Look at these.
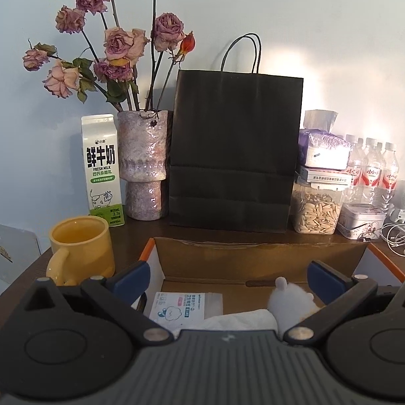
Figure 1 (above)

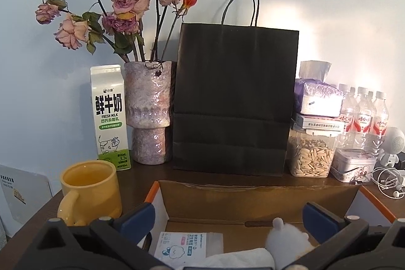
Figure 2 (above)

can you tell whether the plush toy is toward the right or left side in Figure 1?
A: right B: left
A
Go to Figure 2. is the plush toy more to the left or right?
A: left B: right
B
